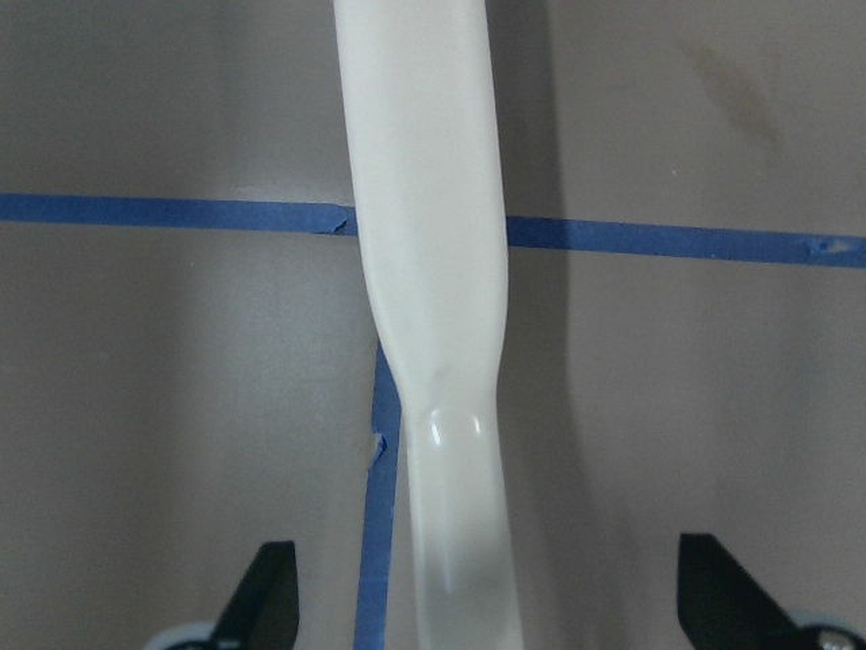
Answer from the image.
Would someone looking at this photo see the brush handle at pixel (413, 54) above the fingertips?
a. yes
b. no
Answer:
a
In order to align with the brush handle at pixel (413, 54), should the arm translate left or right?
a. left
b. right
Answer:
a
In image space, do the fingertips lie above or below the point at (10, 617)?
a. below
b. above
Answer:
b
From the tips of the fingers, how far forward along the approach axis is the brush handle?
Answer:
0.012 meters
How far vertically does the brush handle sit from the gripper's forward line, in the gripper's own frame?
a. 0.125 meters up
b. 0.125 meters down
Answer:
a
